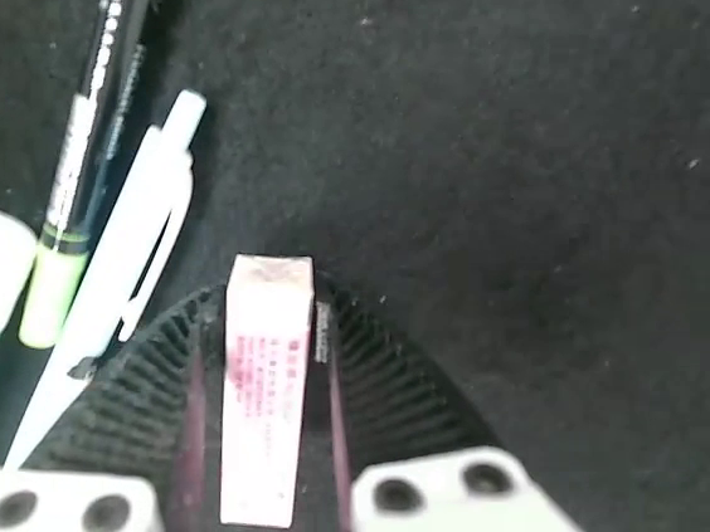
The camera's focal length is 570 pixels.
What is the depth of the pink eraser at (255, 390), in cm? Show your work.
True span: about 1.8 cm
Edges: (223, 388), (303, 393)
Span in pixels = sqrt((303 - 223)^2 + (393 - 388)^2) = 80 px
Distance from the camera = focal length * true span / span in pixels = 570 * 1.8 / 80 = 12.8 cm
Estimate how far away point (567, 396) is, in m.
0.141
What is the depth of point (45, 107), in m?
0.118
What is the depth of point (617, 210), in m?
0.125
